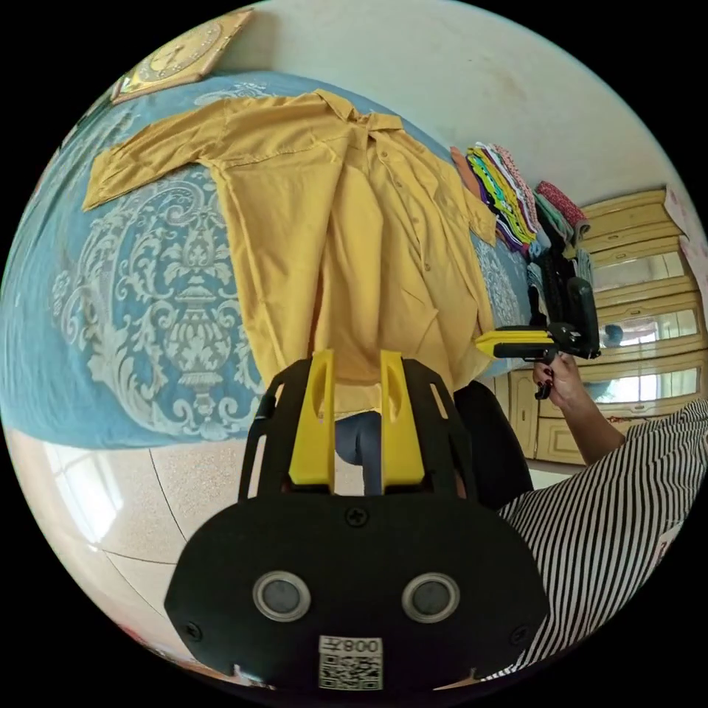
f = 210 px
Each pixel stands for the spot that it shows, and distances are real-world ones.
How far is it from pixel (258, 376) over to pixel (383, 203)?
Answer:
They're about 0.378 meters apart.
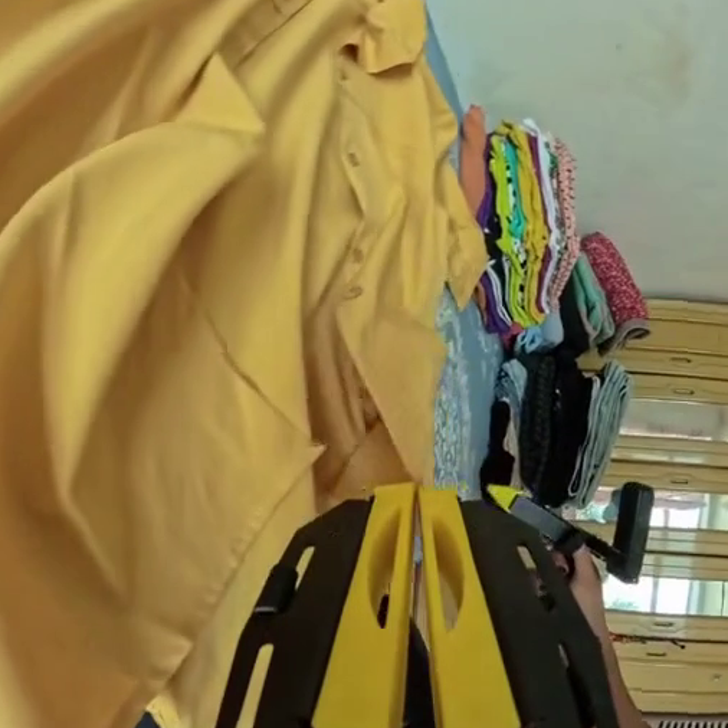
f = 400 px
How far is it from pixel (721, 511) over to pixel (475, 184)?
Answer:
They're about 1.583 meters apart.
